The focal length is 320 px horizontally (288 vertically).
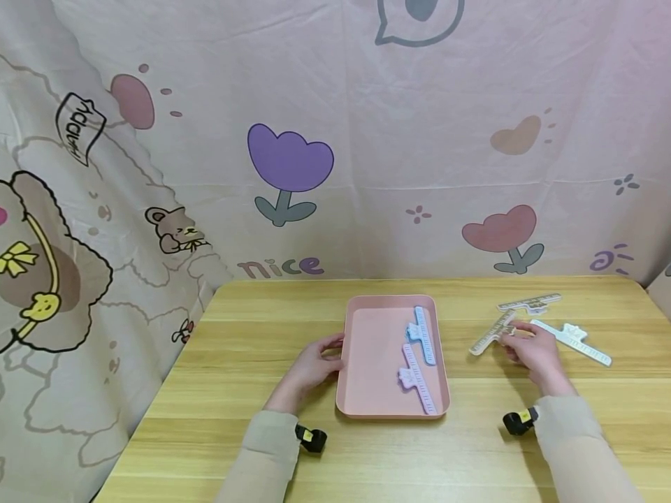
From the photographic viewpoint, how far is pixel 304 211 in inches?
25.43

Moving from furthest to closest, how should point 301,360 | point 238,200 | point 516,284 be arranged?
point 516,284
point 238,200
point 301,360

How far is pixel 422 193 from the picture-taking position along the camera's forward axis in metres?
0.58

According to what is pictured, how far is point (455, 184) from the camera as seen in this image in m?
0.56

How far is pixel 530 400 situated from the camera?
51.4cm

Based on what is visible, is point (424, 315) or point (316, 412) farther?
point (424, 315)

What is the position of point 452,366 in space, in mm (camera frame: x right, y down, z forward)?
(219, 240, 584)

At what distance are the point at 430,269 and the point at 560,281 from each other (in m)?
0.31

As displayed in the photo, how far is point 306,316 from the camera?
0.72 m

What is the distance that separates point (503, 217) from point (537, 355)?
11.61 inches

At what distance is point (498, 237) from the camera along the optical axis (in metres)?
0.65

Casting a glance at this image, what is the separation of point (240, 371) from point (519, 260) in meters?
0.64

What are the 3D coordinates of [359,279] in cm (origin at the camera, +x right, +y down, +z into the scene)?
(6.1, 7.8, 79.7)

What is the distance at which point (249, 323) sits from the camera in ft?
2.39

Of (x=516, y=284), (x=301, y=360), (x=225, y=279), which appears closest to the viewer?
(x=301, y=360)

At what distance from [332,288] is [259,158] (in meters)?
0.37

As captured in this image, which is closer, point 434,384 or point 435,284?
point 434,384

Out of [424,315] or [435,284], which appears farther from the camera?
[435,284]

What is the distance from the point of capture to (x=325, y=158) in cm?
55.0

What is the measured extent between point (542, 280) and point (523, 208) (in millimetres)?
253

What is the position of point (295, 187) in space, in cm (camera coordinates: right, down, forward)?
(-7.1, -13.0, 60.1)

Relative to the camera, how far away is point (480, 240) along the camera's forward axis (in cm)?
65.7

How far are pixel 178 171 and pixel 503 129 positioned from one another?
0.54 meters
